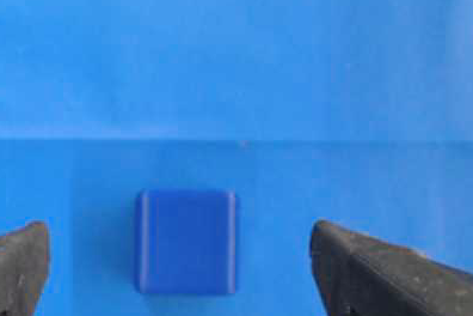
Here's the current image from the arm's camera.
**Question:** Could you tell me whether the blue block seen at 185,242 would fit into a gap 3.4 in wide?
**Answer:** yes

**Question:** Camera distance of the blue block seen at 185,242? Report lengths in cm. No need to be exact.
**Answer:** It's 30 cm away.

